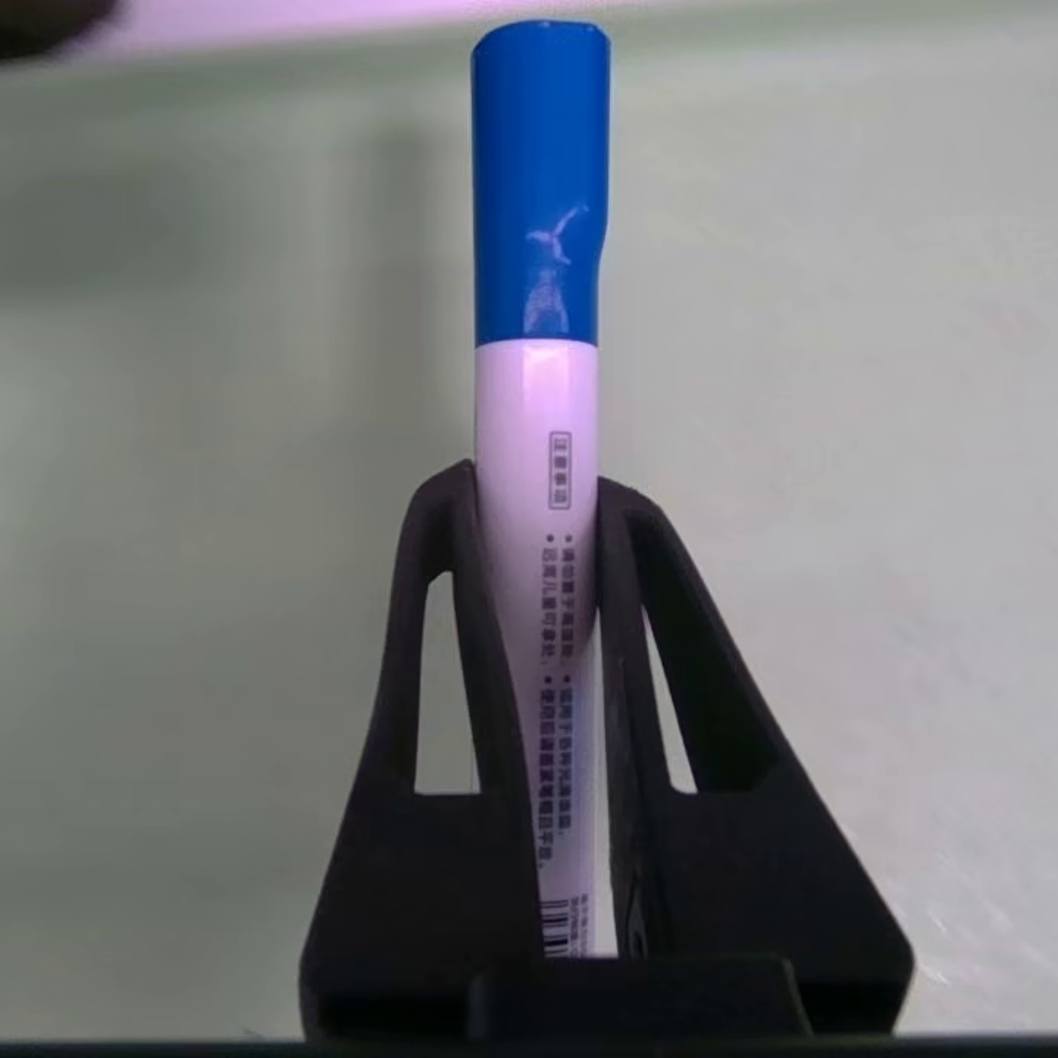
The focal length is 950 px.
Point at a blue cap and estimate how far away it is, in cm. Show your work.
Position in the image: (542, 60)
Opposite edges: (473, 182), (607, 182)
Size in pixels = 607 - 473 = 134 px
Physical size ~ 1.9 cm
Depth = focal length * physical size / size in pixels = 950 * 1.9 / 134 = 13.5 cm
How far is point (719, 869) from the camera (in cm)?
8.7
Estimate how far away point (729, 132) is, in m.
0.176
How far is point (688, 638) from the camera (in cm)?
12.0
